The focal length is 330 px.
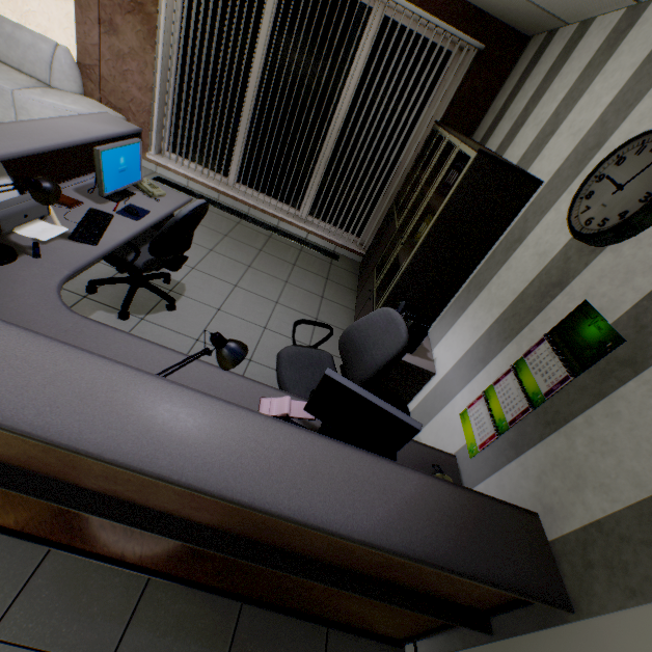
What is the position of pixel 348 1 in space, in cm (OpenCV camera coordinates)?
(25, -360, 366)

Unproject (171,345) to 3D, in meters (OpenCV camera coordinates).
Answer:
(-1.32, 0.17, 2.84)

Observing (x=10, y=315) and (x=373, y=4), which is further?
(x=373, y=4)

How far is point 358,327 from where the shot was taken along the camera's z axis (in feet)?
7.93

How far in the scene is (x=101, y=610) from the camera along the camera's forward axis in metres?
1.57

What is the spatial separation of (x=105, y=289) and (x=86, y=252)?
99 centimetres

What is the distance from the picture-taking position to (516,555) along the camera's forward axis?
1245 millimetres

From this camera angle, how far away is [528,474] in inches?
63.3

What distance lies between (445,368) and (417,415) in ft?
1.59

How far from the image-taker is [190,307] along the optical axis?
128 inches

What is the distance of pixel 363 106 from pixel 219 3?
6.55ft

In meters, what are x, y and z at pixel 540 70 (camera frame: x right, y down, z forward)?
(2.05, -2.45, 3.17)

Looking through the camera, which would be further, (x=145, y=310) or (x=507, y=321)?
(x=145, y=310)

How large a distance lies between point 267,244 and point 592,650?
4.65 meters

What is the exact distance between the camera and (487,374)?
2.19m

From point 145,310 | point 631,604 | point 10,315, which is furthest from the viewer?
point 145,310

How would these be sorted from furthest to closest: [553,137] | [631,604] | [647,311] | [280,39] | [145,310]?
1. [280,39]
2. [145,310]
3. [553,137]
4. [647,311]
5. [631,604]

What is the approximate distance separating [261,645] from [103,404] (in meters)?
1.55

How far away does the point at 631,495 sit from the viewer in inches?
46.6

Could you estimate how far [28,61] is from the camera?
4229 mm

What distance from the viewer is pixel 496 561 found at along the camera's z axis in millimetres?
1198

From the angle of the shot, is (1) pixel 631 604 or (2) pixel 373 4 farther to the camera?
(2) pixel 373 4

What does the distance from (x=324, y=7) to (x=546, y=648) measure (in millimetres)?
5723
